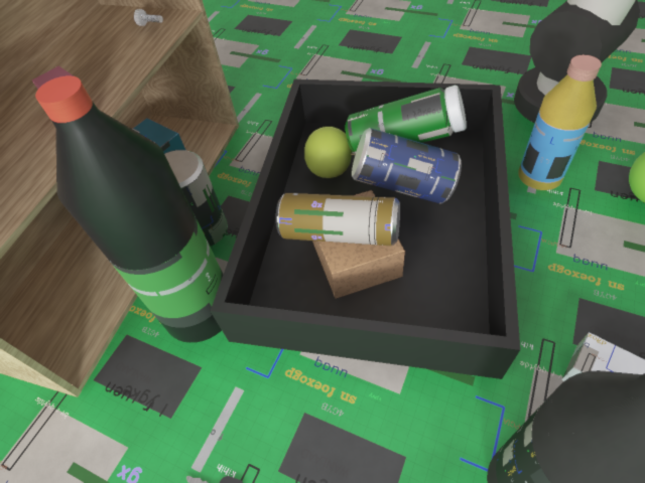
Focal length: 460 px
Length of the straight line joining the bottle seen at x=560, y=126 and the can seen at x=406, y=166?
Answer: 18.6 cm
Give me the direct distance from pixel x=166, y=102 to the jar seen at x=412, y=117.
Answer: 42.3 cm
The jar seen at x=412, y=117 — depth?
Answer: 56.1 cm
